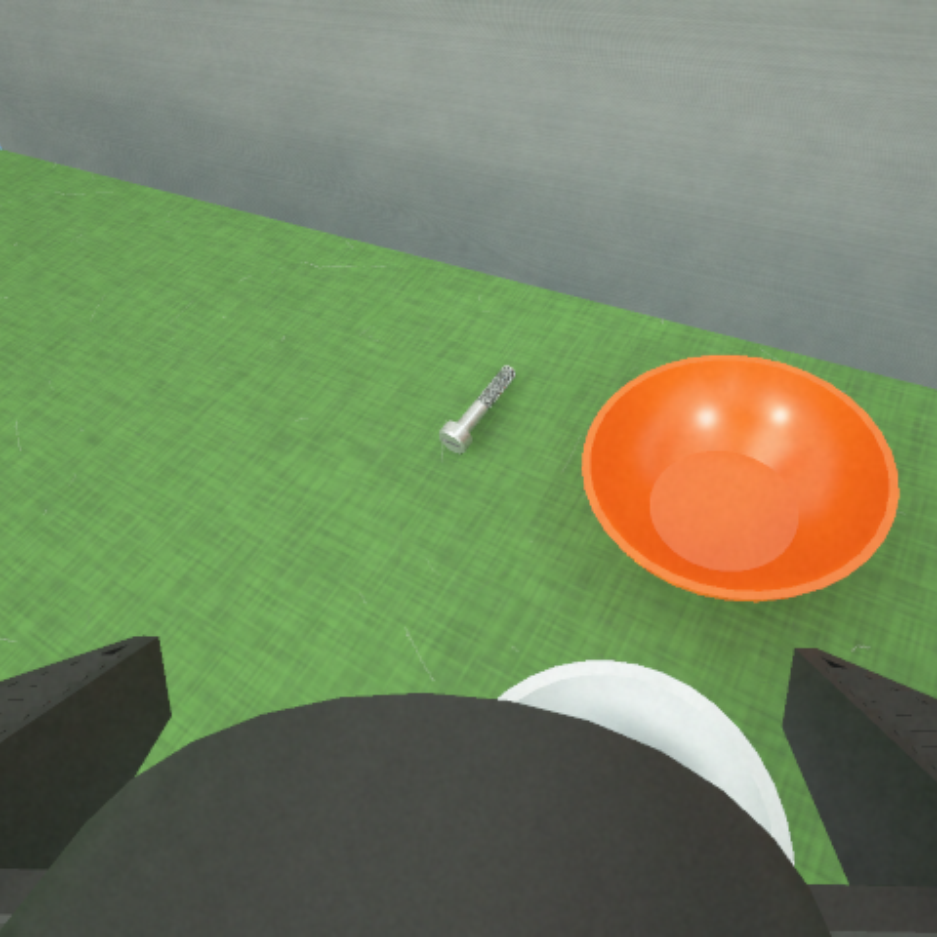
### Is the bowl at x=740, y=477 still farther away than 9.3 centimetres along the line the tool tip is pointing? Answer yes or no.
yes

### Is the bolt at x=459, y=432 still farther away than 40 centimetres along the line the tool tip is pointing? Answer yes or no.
no

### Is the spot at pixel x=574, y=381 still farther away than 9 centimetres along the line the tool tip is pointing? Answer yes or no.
yes

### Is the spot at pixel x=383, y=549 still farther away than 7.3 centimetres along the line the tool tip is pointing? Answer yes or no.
yes

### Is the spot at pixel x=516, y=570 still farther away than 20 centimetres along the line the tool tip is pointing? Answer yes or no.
no

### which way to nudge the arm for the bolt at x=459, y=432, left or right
left

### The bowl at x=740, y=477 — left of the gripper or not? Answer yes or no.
no

